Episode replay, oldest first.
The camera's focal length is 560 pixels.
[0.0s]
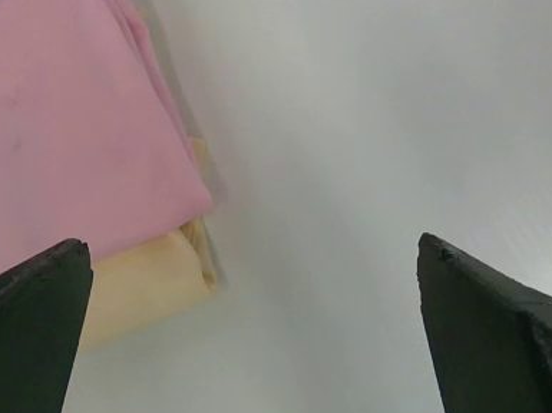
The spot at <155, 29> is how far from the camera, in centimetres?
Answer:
The depth is 39.3 centimetres.
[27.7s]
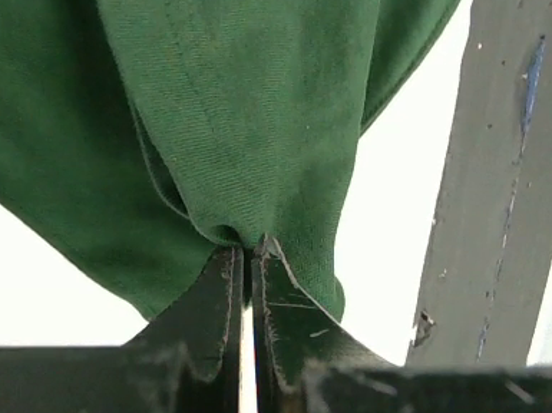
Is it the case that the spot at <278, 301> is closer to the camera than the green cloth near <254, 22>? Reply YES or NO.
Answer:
YES.
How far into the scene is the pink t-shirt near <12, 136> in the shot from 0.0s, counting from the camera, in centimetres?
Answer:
Maybe 34.6 centimetres.
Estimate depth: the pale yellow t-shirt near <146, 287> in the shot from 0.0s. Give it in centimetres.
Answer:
The camera is 33.6 centimetres from the pale yellow t-shirt near <146, 287> in the shot from 0.0s.
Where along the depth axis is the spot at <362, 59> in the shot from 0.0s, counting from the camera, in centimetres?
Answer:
Its depth is about 34.1 centimetres.
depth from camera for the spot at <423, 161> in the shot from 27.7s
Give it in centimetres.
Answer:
Maybe 25.6 centimetres.
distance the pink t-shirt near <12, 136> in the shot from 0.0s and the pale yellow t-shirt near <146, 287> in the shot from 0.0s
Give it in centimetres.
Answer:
They're about 13.0 centimetres apart.
